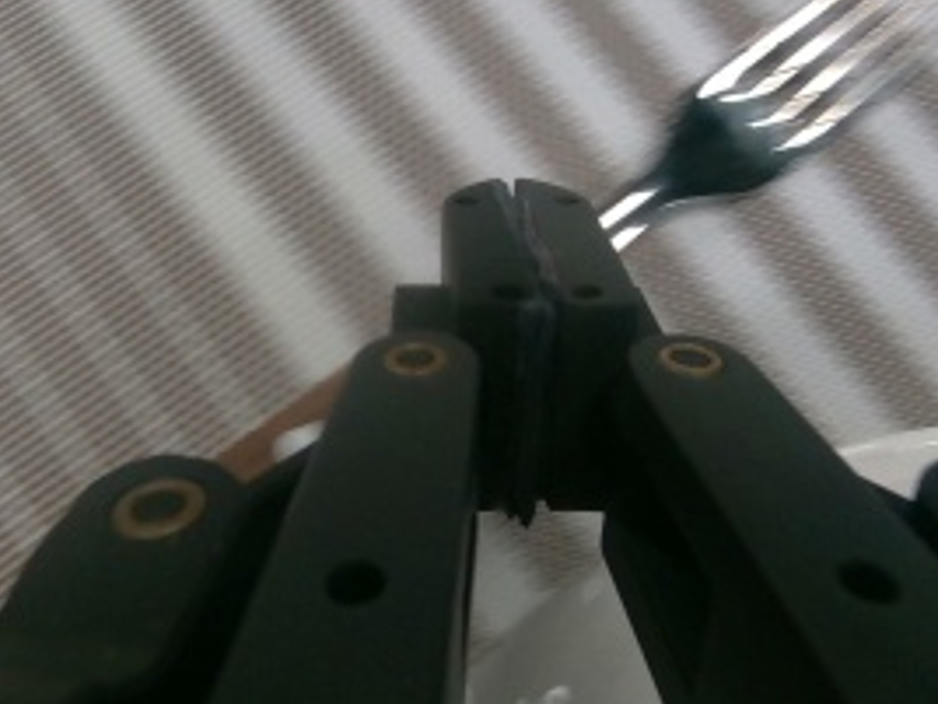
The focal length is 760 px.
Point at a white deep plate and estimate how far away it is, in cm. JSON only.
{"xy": [558, 684], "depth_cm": 9.8}
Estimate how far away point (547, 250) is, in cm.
9.4
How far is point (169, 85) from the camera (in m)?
0.140
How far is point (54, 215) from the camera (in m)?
0.134
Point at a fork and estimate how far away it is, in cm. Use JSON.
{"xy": [841, 50], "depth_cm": 14.7}
